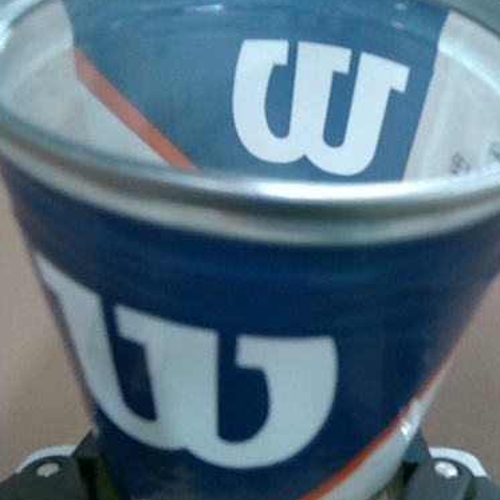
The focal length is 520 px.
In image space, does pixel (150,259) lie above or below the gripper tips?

above

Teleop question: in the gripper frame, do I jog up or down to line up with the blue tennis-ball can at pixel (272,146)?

up

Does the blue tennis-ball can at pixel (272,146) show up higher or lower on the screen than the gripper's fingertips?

higher

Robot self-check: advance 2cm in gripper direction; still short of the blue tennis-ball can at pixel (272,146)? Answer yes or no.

no

